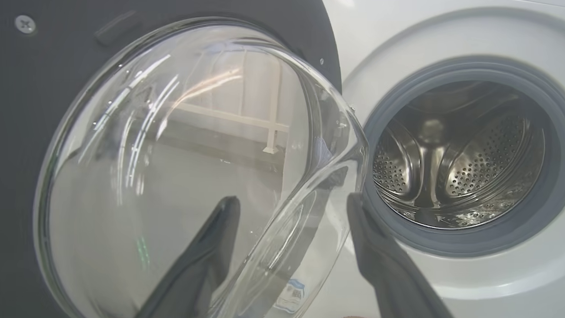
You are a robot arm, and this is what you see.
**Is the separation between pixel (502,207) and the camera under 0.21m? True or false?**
False.

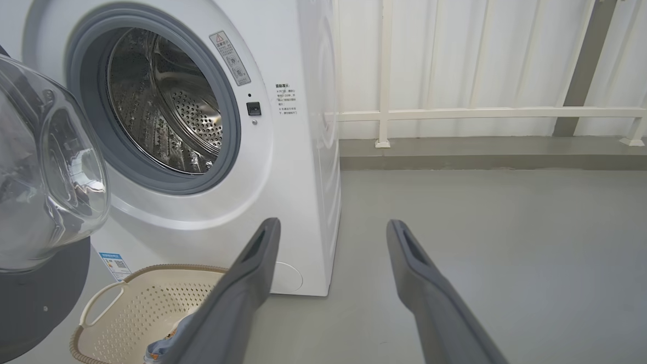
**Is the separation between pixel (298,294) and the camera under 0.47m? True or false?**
False.

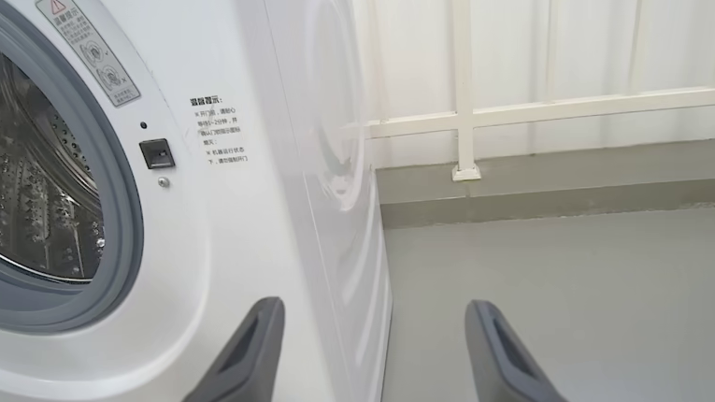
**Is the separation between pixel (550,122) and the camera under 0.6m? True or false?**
False.

